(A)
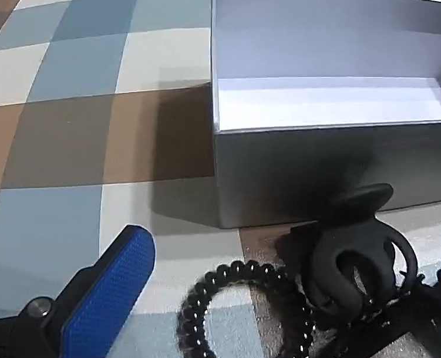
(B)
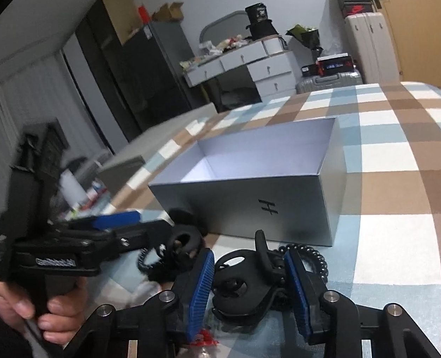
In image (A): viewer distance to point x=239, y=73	20.3 centimeters
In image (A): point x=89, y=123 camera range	19.3 centimeters
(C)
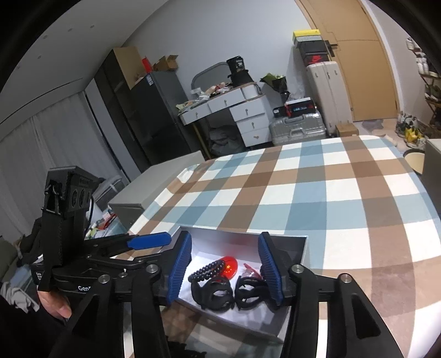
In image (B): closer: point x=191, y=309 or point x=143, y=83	Point x=191, y=309
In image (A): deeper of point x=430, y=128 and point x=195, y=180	Point x=195, y=180
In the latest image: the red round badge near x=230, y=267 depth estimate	21.1 centimeters
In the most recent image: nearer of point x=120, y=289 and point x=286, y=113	Point x=120, y=289
